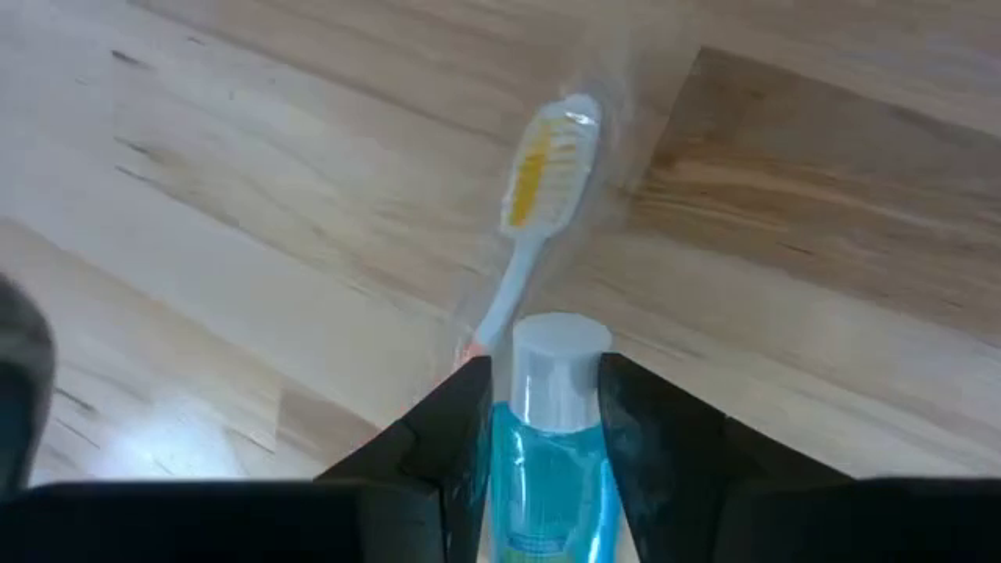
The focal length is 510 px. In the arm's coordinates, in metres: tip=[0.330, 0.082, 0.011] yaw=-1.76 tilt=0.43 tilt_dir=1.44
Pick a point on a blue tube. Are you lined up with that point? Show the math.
Blue tube: pixel (545, 454)
Spot straight below the gripper: (550, 374)
Offset right in the image ≈ 0.000 m
Offset up in the image ≈ -0.019 m
Image right, in the arm's axes = (cos(yaw), sin(yaw)) = (cos(-1.76), sin(-1.76)) = (-0.188, -0.982)
Image up, in the arm's axes = (-sin(yaw), cos(yaw)) = (0.982, -0.188)
Move = offset right × image right + offset up × image up = 0.000 × (-0.188, -0.982) + (-0.019) × (0.982, -0.188) = (-0.019, 0.004) m
Target = tip + move = (0.330, 0.082) + (-0.019, 0.004) = (0.311, 0.086) m
Distance to move = √((-0.019)² + 0.004²) = 0.019 m
Lined up (within 0.02 m)? 0.019 < 0.02, so yes
